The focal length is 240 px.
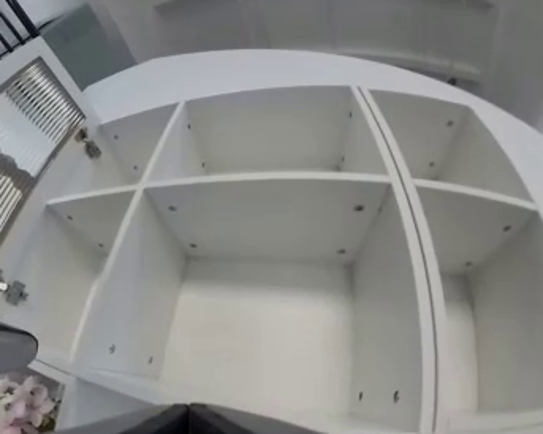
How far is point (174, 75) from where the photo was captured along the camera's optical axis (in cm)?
148.3

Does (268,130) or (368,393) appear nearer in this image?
(368,393)

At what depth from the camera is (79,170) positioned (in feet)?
1.65

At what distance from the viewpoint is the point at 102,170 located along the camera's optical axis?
1.938 feet

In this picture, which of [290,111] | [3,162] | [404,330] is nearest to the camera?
[404,330]

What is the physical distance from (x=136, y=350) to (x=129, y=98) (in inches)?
63.53

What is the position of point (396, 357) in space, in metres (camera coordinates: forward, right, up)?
(0.259, 0.162, -0.155)

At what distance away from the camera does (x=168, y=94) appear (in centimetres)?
126.3

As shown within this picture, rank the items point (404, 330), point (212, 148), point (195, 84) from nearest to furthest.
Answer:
point (404, 330), point (212, 148), point (195, 84)

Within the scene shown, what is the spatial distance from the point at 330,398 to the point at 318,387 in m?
0.03

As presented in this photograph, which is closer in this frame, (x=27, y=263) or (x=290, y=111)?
(x=27, y=263)

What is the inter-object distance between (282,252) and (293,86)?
374 millimetres

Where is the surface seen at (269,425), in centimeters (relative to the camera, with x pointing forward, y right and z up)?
(6.8, 0.5, -7.4)

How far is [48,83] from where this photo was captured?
0.40 m

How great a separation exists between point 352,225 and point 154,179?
1.172ft

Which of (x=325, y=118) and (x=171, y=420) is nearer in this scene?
(x=171, y=420)

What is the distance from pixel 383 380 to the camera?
271 mm

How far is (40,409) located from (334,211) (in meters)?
0.60

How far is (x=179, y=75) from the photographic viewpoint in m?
1.47

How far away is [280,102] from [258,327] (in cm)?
51.0

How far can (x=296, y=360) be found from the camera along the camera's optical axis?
40.9 cm

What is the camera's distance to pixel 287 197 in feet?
1.28

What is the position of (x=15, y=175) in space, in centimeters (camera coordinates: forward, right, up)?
(31.5, -49.1, 12.7)
